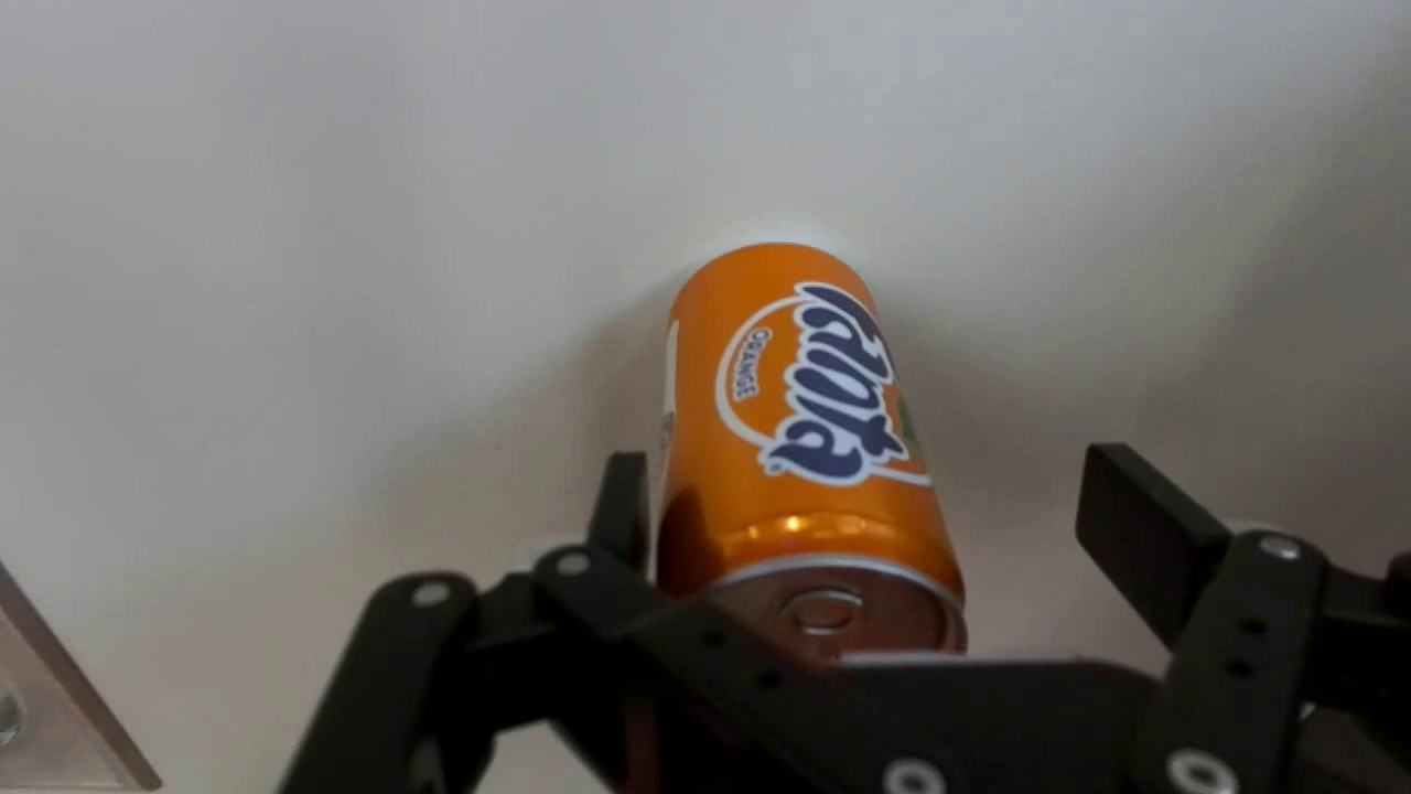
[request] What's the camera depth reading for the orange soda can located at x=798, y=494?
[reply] approx. 5.5 inches
